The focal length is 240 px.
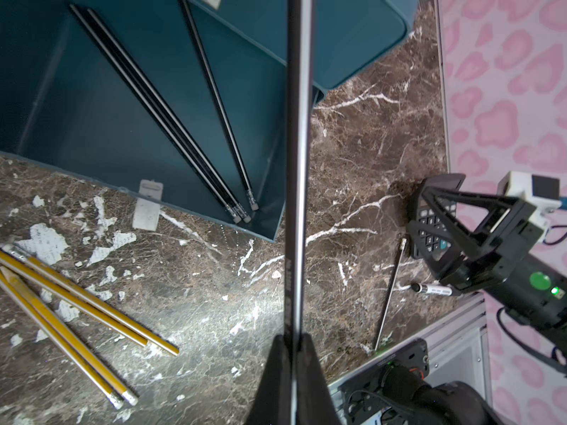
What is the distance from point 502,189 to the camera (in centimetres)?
28.0

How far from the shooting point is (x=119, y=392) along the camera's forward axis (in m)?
0.26

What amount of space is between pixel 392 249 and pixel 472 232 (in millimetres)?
204

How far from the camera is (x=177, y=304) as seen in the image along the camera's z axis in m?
0.28

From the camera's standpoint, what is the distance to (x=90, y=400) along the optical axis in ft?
0.84

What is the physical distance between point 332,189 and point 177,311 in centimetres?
25.9

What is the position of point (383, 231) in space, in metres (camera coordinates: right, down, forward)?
(0.177, 0.031, 0.412)

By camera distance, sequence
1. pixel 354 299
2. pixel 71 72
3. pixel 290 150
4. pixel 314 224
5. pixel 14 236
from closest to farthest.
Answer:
pixel 290 150 < pixel 71 72 < pixel 14 236 < pixel 314 224 < pixel 354 299

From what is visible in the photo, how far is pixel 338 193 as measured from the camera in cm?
37.2

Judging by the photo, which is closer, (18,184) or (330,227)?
(18,184)

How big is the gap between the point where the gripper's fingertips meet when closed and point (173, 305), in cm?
23.5

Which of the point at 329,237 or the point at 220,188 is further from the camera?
the point at 329,237

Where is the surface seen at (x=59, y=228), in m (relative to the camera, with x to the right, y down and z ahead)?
(-0.219, 0.015, 0.243)

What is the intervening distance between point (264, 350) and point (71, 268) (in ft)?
0.78

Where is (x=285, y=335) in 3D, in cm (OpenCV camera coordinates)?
(0.1, 4.0, 8.3)

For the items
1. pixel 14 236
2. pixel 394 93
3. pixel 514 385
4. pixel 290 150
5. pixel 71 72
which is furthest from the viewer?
pixel 514 385

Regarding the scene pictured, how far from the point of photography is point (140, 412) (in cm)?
27.3

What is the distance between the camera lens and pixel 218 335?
0.30 metres

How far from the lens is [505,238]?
0.21 m

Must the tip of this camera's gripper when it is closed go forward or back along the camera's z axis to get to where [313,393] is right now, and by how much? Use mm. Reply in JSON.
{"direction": "back", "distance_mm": 31}

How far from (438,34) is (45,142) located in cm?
63.6

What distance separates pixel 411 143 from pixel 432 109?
0.307ft

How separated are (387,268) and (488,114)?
38.5cm

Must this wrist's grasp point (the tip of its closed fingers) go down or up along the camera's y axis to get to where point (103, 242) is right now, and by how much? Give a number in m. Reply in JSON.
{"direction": "up", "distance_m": 0.021}

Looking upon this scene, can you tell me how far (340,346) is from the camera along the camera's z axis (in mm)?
380

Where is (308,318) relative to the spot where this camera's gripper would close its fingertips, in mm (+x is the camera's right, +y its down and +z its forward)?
(35, 97, 259)

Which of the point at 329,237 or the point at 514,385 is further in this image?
the point at 514,385
